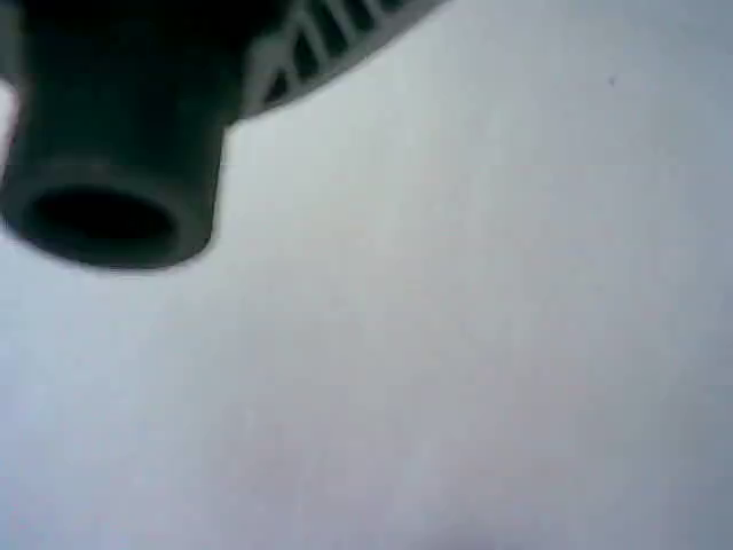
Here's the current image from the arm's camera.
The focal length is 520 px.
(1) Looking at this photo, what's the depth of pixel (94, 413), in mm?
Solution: Pixel (94, 413) sits about 226 millimetres away.
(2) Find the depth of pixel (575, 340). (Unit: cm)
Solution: It's 21.7 centimetres away.
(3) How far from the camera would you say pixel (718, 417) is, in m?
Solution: That's 0.213 metres.
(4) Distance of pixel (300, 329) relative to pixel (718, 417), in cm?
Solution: Estimated: 17.6 centimetres.
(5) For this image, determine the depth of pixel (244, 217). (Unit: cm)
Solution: Approximately 22.7 centimetres.
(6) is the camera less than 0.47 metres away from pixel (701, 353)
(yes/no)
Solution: Yes
